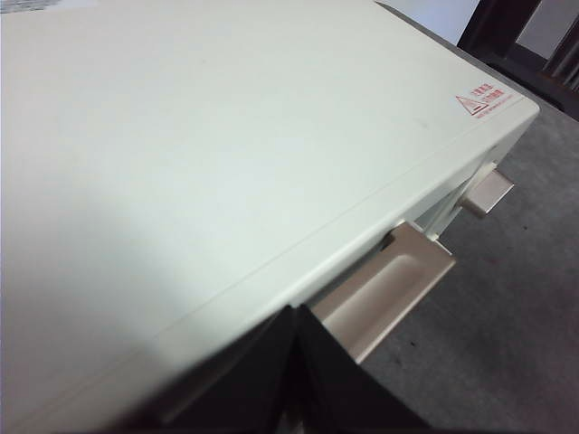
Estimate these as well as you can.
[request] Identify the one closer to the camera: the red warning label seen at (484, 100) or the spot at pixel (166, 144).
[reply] The spot at pixel (166, 144), by the look of it.
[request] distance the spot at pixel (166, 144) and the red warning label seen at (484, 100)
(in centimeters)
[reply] The distance is about 18 cm.
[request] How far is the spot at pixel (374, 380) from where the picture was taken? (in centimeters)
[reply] That's 8 cm.
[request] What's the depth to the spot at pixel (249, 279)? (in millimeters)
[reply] 120 mm from the camera.
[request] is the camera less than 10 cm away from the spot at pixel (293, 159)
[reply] No
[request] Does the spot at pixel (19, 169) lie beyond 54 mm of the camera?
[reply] Yes
